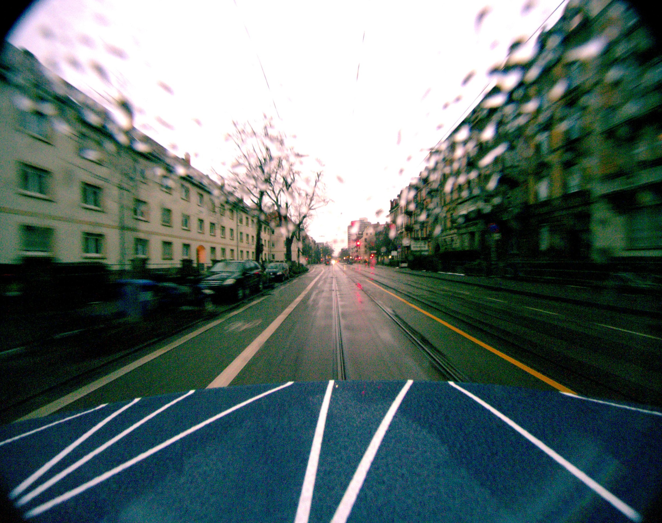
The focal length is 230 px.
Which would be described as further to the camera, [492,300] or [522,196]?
[522,196]

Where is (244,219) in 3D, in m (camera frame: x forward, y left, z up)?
(38.52, 14.59, 7.42)

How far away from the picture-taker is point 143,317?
6.54m

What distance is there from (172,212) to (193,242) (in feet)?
13.0

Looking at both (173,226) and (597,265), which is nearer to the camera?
(597,265)

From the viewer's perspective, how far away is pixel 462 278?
17049 millimetres

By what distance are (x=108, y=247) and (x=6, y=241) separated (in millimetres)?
4807

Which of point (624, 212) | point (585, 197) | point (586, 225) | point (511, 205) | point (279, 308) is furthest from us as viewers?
point (511, 205)

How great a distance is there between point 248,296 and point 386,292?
22.7 ft

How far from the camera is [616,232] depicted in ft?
45.9

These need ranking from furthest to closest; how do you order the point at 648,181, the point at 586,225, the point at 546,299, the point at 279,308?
1. the point at 586,225
2. the point at 648,181
3. the point at 546,299
4. the point at 279,308

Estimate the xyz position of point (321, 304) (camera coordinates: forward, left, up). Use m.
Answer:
(9.05, 0.42, -1.55)

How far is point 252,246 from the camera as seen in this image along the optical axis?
42399 mm

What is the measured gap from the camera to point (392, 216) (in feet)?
223

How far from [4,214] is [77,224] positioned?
2.95m

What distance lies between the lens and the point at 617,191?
13048 mm

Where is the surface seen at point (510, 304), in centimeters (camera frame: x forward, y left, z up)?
(824, -630, -142)

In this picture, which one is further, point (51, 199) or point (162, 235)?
point (162, 235)

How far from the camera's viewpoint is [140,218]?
59.4ft

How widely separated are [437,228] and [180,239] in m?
35.7

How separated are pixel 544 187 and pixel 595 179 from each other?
4087 mm

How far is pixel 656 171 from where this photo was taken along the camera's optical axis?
1153cm

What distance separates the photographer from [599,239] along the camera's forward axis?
48.9ft
